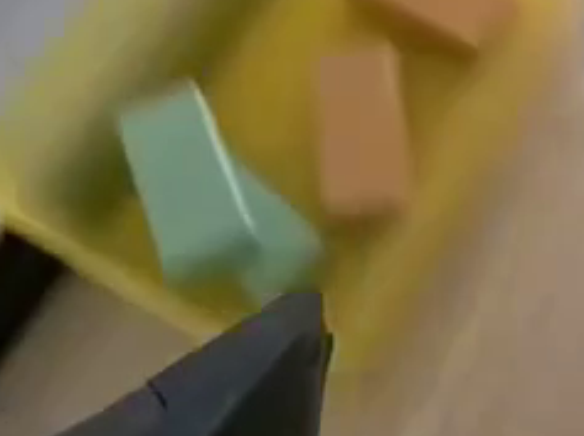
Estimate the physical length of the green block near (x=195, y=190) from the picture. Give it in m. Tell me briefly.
The span of the green block near (x=195, y=190) along its longest direction is 0.044 m.

